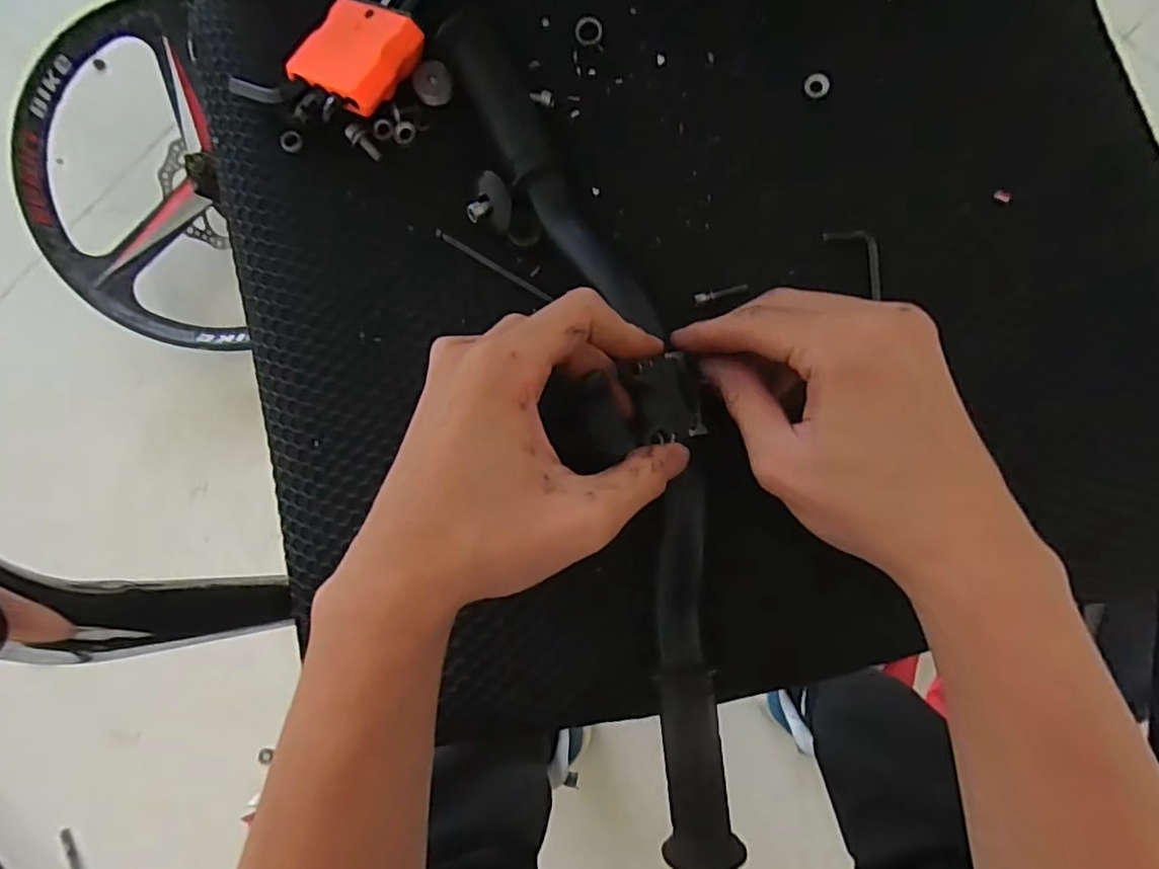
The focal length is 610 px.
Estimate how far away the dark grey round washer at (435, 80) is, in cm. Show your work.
Endpoints: (432, 59), (432, 107)
Real size ≈ 2.5 cm
Size in the image = 107 - 59 = 48 px
Distance = focal length · real size / size in the image = 610 · 2.5 / 48 = 31.8 cm
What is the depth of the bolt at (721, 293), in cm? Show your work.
Endpoints: (694, 300), (748, 289)
Real size ≈ 2.7 cm
Size in the image = √((748 - 694)² + (300 - 289)²) = 55 px
Distance = focal length · real size / size in the image = 610 · 2.7 / 55 = 29.9 cm
